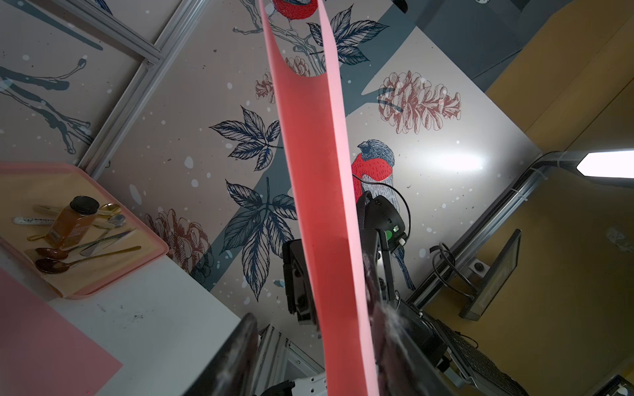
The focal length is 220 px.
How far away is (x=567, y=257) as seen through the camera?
723 mm

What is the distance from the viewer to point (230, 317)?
651mm

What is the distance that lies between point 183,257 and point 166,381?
0.36 metres

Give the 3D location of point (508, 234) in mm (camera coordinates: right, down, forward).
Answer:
(604, 120, 698)

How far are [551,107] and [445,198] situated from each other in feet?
1.65

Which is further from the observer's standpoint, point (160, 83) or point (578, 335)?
point (578, 335)

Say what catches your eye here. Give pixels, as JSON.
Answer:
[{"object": "paper", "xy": [315, 171]}]

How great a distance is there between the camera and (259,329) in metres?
0.09

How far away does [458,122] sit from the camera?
639 mm

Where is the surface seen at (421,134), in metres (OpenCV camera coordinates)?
(0.309, -0.160, 0.648)

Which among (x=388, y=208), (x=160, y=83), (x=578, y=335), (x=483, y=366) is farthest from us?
(x=578, y=335)

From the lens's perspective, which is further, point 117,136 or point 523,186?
point 117,136

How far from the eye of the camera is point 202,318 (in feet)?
1.92

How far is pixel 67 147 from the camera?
627 millimetres

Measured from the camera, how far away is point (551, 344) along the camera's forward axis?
0.76 m

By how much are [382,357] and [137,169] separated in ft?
2.80

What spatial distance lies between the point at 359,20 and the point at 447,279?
0.73 metres

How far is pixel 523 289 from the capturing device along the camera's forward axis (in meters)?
0.74
